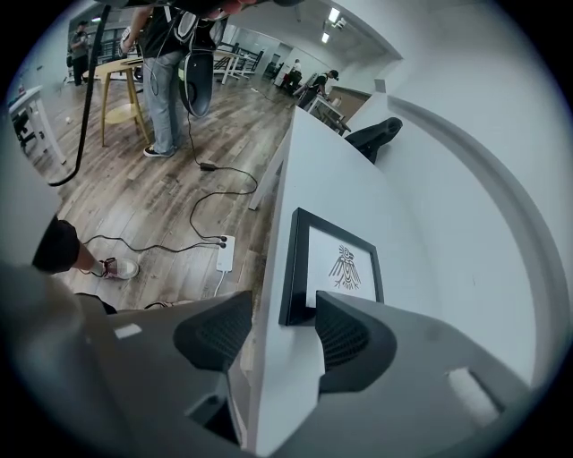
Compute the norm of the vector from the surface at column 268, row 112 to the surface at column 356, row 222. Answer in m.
The Euclidean distance from the surface at column 268, row 112 to the surface at column 356, row 222 measures 3.158m.
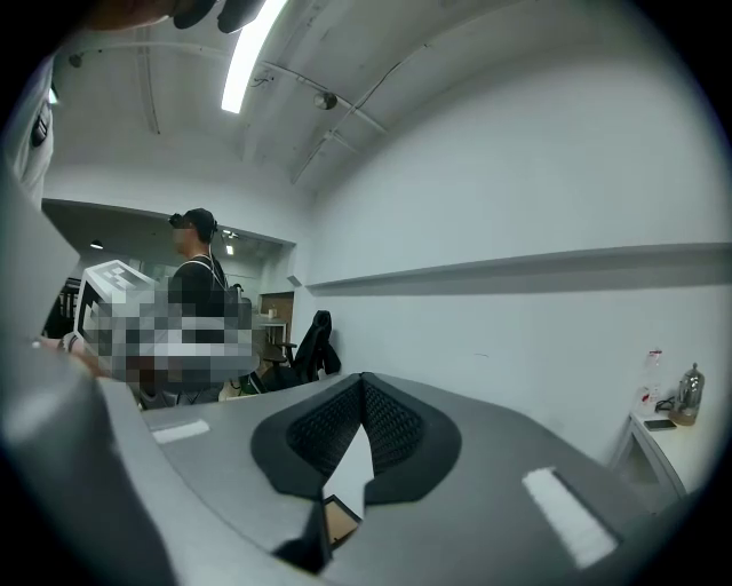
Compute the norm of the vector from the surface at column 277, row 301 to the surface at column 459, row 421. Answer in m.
The Euclidean distance from the surface at column 277, row 301 to the surface at column 459, row 421 measures 5.023m.
